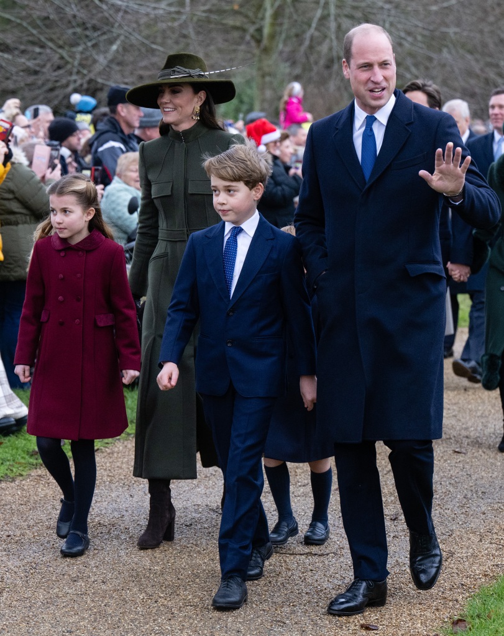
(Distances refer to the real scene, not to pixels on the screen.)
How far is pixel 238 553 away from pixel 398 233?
57.1 inches

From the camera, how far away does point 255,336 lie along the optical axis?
786 centimetres

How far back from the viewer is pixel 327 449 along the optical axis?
8.84 m

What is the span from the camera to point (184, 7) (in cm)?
3969

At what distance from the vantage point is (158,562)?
8.81 metres

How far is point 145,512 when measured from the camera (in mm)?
10453

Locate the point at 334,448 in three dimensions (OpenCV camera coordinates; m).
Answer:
(0.33, 0.52, 7.81)

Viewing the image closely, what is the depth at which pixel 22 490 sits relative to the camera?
447 inches

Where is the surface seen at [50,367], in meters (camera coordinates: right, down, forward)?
(-0.95, 0.24, 9.20)

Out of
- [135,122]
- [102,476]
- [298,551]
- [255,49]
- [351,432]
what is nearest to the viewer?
[351,432]

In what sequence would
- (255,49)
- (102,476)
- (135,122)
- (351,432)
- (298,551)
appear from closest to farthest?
1. (351,432)
2. (298,551)
3. (102,476)
4. (135,122)
5. (255,49)

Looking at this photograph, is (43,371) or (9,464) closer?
(43,371)

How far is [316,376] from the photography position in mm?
7875

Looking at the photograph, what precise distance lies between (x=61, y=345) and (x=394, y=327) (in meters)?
2.46

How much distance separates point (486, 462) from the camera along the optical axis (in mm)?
12469

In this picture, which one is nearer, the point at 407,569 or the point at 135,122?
the point at 407,569

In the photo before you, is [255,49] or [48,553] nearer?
[48,553]

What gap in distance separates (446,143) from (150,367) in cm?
261

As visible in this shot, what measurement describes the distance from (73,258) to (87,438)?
0.86 m

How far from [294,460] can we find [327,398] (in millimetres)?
1577

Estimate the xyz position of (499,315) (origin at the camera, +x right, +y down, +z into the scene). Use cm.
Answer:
(159, -2, 1255)

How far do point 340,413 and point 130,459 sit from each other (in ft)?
18.2

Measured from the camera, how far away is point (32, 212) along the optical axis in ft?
46.9
